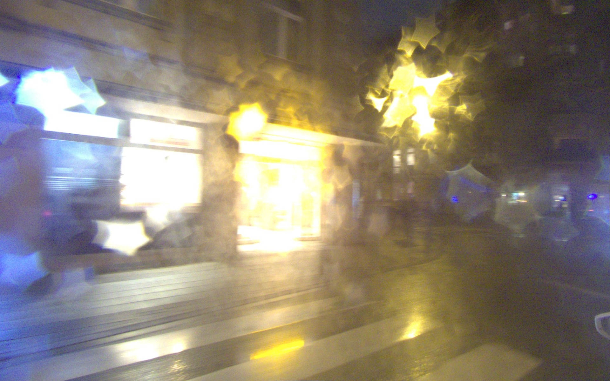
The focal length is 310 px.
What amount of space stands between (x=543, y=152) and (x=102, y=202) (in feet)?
93.3

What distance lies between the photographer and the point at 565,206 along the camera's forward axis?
23.6 meters

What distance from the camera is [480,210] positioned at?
1095 inches

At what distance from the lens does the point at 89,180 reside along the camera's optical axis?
603cm

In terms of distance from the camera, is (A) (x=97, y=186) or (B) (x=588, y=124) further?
(B) (x=588, y=124)

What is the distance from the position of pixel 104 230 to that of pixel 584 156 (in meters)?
29.9

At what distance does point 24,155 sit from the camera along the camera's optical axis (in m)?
5.50

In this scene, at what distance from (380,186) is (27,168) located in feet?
115

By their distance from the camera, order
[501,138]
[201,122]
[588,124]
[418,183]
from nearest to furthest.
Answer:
[201,122] → [501,138] → [588,124] → [418,183]

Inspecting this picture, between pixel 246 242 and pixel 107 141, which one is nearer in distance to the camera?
pixel 107 141

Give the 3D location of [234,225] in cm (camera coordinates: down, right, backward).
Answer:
(77, -179, -772)

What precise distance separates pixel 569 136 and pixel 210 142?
27.3 meters

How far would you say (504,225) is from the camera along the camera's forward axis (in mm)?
20264

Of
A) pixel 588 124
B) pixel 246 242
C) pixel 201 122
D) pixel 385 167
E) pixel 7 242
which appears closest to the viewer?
pixel 7 242

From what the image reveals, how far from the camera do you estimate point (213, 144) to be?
24.0ft

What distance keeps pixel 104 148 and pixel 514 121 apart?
29019mm

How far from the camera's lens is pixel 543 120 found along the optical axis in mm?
24167

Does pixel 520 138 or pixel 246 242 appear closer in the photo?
pixel 246 242

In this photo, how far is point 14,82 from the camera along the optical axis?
4.94m

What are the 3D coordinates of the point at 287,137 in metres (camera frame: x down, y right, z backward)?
(-1.52, -0.56, -9.01)

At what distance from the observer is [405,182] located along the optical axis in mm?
35007

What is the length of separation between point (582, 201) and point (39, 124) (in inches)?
1242

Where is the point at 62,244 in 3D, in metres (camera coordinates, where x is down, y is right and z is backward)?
(0.93, -4.54, -5.80)
